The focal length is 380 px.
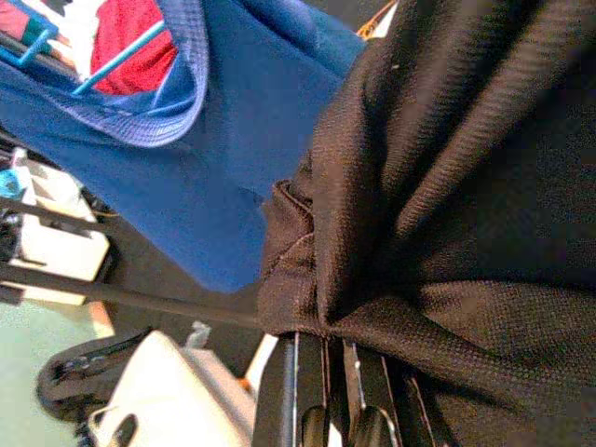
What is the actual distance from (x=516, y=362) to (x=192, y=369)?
80.7 centimetres

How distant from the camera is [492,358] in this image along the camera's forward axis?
7.0cm

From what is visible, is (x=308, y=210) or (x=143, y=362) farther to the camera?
(x=143, y=362)

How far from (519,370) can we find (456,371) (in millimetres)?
11

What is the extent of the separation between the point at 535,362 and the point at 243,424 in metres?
0.758

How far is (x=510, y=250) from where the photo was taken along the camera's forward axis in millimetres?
81

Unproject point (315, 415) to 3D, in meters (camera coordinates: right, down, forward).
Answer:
(0.002, 0.034, 0.067)

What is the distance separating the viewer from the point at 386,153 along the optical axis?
0.079 metres

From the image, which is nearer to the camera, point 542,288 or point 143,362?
point 542,288

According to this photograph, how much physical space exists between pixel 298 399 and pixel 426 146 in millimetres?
52

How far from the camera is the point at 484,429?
0.074 m

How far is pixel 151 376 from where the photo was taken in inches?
31.37

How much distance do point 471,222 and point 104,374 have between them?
1229mm

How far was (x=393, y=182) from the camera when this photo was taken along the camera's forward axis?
79 mm

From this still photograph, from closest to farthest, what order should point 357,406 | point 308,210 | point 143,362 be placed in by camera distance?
point 357,406 → point 308,210 → point 143,362

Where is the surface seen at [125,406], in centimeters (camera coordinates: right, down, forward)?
(-38.6, 40.0, 81.8)

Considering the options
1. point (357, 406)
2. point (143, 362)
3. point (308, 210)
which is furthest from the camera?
point (143, 362)

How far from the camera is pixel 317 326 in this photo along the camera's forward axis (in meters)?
0.079

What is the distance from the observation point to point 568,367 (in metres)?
0.079

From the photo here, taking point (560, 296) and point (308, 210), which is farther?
point (308, 210)

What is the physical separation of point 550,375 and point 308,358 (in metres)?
0.046

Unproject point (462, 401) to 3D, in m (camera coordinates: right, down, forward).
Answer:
(0.031, 0.034, 0.072)

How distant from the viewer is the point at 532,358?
0.233 feet
